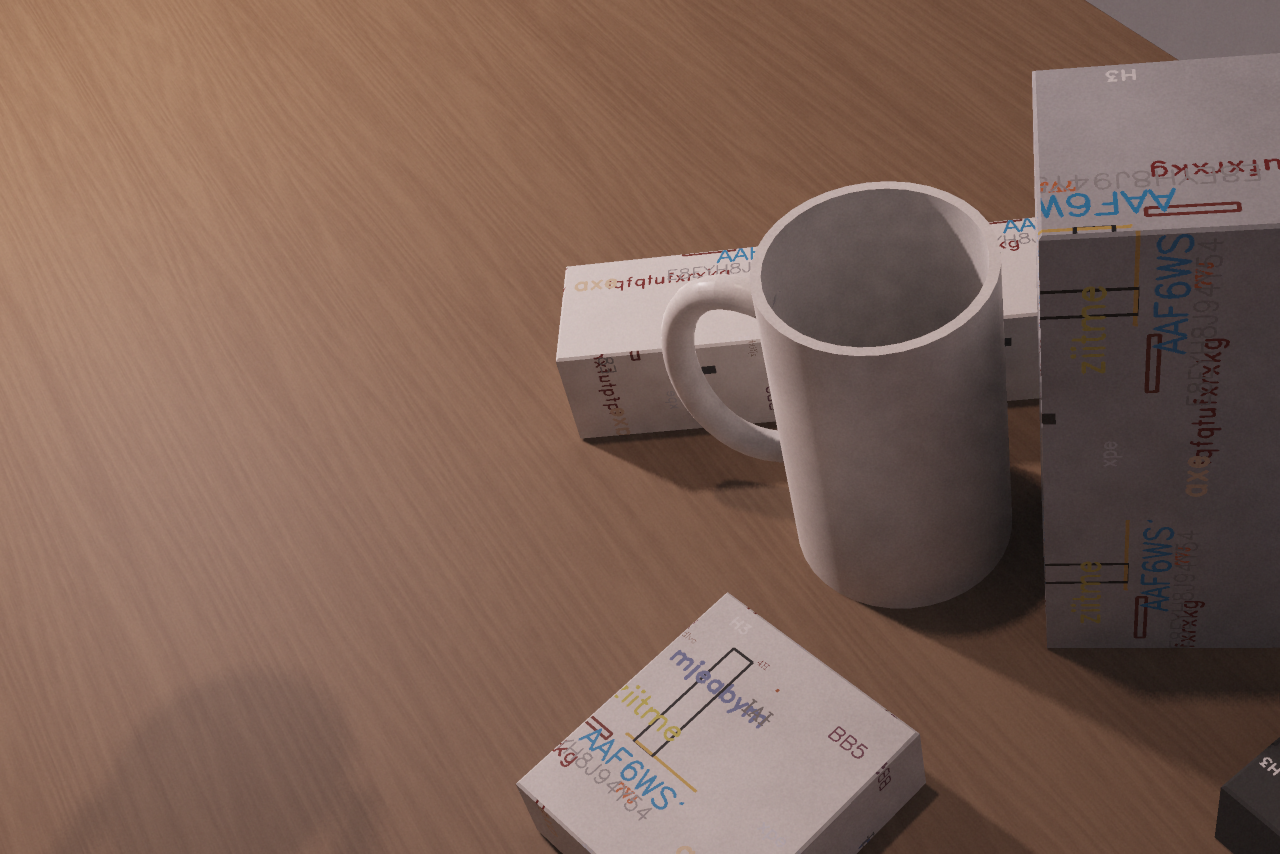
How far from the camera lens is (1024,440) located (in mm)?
549

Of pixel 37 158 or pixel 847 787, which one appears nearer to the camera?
pixel 847 787

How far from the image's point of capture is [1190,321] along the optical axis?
0.392 metres

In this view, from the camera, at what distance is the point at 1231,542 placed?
1.477 feet

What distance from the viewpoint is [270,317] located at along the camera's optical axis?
0.656 meters

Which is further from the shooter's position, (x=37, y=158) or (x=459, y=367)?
(x=37, y=158)

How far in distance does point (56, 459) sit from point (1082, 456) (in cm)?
37.6

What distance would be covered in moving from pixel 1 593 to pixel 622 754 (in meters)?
0.246

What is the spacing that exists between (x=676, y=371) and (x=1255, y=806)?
0.656 feet

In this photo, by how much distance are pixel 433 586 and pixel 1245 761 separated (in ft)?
0.817

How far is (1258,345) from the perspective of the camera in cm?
39.5

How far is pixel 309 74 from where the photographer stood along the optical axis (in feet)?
2.487

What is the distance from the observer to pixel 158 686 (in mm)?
549

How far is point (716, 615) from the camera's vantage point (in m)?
0.493

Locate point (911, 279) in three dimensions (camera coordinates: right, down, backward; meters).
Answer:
(0.078, -0.043, -0.499)

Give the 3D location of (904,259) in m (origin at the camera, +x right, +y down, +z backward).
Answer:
(0.075, -0.048, -0.493)
